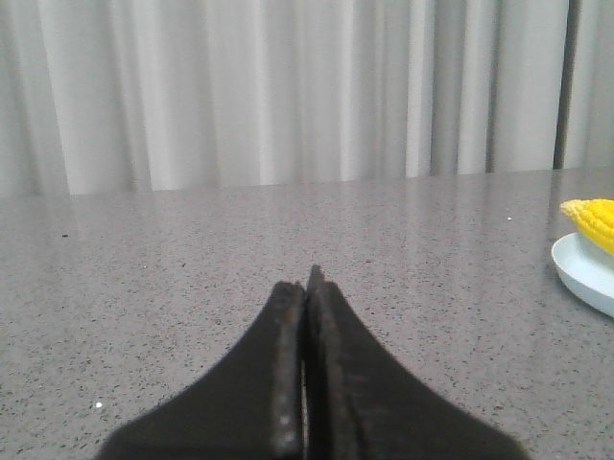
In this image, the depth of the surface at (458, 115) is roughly 0.763m.
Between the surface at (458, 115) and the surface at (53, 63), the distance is 0.616m.
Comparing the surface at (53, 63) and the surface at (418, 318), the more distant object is the surface at (53, 63).
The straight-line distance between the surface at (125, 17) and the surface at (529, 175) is 0.652m.
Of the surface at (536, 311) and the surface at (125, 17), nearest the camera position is the surface at (536, 311).
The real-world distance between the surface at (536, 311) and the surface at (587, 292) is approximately 0.036m.
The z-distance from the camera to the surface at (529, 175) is 0.745m.
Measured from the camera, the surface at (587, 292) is 0.333m away.
